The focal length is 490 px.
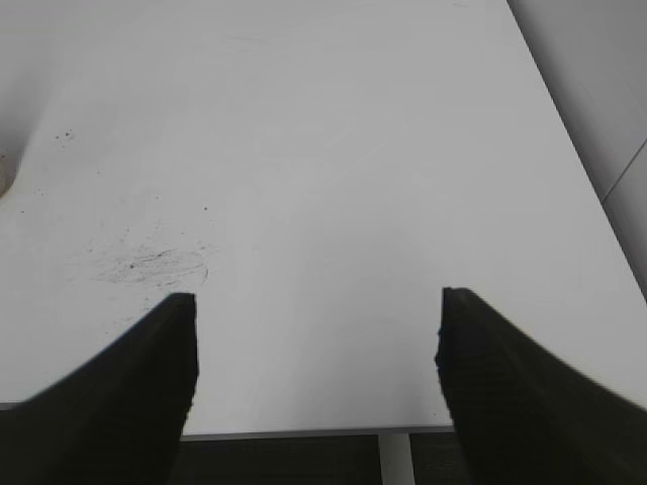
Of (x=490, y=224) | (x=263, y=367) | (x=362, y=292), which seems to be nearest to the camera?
(x=263, y=367)

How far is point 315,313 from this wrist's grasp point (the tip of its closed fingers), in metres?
0.263

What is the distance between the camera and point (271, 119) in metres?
0.506

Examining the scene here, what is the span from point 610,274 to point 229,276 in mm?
305

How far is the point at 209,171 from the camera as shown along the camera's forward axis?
466 millimetres

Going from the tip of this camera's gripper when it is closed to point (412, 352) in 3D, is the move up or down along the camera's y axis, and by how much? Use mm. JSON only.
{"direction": "down", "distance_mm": 69}

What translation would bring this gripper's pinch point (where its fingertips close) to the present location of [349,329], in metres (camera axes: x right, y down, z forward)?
(0.019, 0.055, 0.252)

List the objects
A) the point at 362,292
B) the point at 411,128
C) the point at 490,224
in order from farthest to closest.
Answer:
1. the point at 411,128
2. the point at 490,224
3. the point at 362,292

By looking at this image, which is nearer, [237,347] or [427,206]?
[237,347]

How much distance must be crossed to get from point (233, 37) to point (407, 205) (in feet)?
1.011

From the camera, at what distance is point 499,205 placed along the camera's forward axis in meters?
0.441

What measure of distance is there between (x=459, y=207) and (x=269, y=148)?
0.617 ft

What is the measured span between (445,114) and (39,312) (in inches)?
15.95

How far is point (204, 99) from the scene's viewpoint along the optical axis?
1.717ft

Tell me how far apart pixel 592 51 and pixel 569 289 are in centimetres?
26.2

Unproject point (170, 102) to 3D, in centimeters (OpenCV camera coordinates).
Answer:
(-16.3, -12.6, 52.1)

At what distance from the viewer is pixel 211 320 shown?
0.377m

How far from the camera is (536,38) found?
0.610m

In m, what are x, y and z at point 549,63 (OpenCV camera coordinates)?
(0.260, -0.187, 0.582)

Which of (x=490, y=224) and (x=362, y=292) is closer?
(x=362, y=292)

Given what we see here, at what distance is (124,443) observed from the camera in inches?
3.12

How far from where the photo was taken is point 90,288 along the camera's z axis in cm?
39.3

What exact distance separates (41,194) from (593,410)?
0.480m

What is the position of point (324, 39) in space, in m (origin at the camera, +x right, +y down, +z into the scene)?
(-0.003, -0.215, 0.583)

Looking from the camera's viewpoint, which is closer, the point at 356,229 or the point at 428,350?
the point at 428,350

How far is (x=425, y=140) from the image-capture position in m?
0.487

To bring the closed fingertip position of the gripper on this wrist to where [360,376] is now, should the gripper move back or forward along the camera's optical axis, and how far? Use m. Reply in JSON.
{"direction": "forward", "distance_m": 0.232}
